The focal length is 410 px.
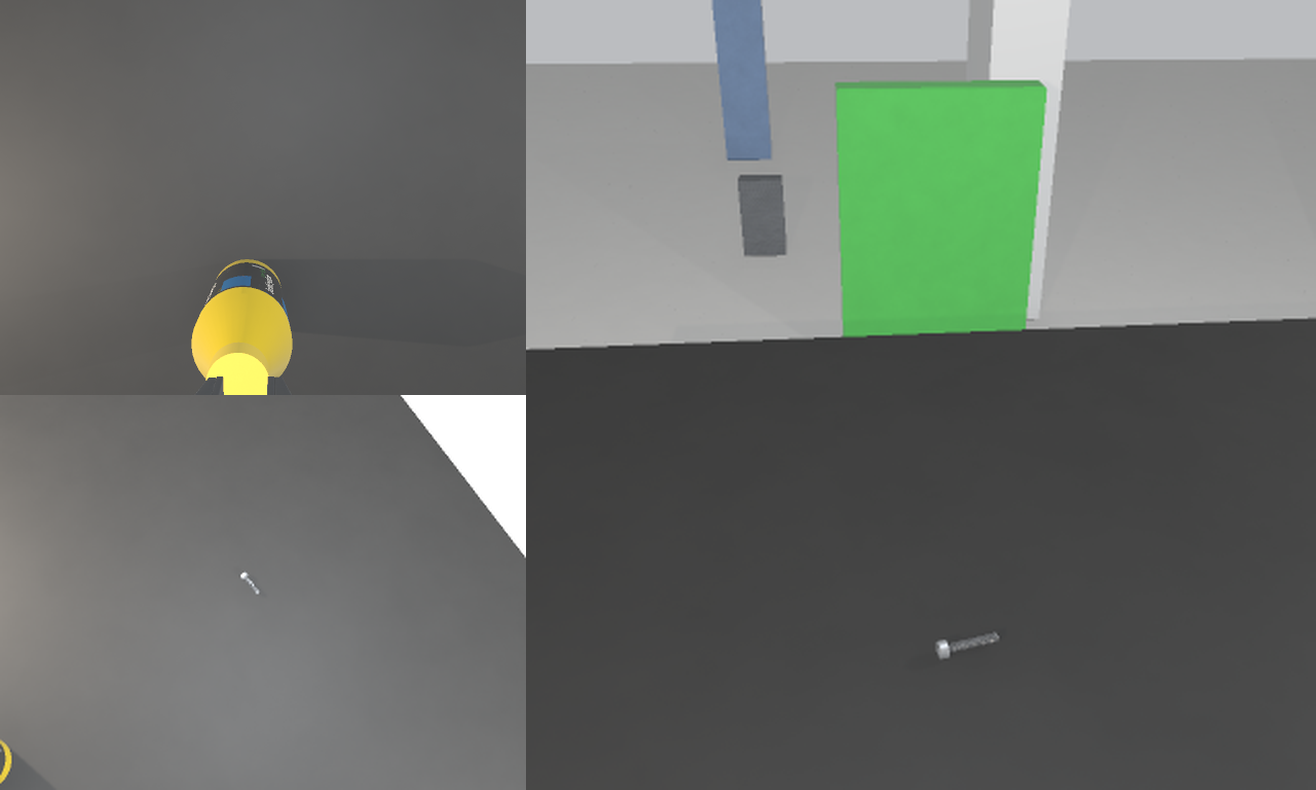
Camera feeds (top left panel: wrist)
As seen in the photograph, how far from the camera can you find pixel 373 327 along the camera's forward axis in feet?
1.177

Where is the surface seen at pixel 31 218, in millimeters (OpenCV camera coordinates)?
(-198, 18, 353)

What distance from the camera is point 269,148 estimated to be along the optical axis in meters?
0.354

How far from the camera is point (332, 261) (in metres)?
0.357

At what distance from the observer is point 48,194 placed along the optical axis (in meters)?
0.353

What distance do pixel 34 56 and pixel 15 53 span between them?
1.6 cm

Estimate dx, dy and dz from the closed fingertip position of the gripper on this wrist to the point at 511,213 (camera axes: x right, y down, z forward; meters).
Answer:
(0.220, -0.046, 0.229)

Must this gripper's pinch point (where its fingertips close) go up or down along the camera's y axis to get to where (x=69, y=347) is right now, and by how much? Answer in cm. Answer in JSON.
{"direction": "down", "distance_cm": 6.9}

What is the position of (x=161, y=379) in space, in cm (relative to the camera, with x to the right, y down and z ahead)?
(-8.8, 15.7, 35.8)

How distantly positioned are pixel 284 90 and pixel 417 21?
12.8cm

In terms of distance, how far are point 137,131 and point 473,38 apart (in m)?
0.298

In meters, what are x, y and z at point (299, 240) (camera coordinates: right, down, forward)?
(0.031, 0.037, 0.356)

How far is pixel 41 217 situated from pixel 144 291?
10.8 centimetres

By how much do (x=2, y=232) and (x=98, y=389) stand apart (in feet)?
0.518

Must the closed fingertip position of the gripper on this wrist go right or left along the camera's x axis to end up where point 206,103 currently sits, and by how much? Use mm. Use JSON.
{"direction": "left", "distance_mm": 43}

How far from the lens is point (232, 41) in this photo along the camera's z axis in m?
0.351

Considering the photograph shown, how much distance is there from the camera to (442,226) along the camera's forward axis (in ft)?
1.171

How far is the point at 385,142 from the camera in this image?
35.4cm

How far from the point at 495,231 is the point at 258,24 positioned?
0.270 meters

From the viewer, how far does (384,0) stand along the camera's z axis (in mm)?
351

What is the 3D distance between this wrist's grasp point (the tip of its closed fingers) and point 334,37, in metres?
0.304

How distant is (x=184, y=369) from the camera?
35.8cm
